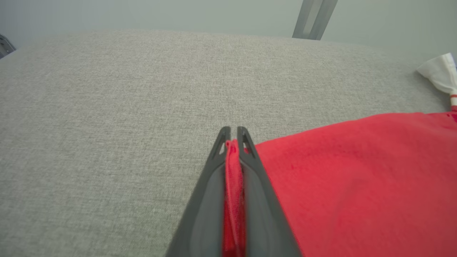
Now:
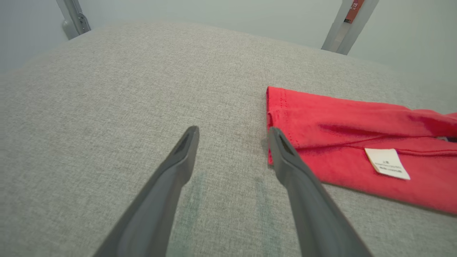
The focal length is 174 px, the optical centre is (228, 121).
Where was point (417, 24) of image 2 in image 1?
out of view
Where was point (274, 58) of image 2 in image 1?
[239, 75]
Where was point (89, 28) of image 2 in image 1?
[13, 48]
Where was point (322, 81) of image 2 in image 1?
[313, 103]
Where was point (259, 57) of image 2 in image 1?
[218, 77]
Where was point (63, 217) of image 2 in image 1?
out of view
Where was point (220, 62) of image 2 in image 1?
[158, 102]
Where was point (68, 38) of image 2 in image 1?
out of view
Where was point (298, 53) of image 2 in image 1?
[272, 57]
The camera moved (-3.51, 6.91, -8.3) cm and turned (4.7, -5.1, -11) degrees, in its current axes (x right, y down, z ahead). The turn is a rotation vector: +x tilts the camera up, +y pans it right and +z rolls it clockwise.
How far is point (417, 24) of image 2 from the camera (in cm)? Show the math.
In image 1: out of view, so can't triangulate
Depth by eye: about 50.9 cm
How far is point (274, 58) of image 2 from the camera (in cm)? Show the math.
In image 1: (239, 75)
Lens distortion: small
With the camera's turn undone = (239, 75) rotated by (-4.7, 5.1, 11) degrees = (261, 94)
Shift in y = 94 - 58 = 36 px
Pixels from centre = 94 - 121 = -27 px
Depth = (focal length * move down - pixels from centre * move ahead) / shift = (174 * 6.91 - (-27) * (-8.3)) / 36 = (1202.34 - 224.1) / 36 = 978.24 / 36 = 27.2 cm
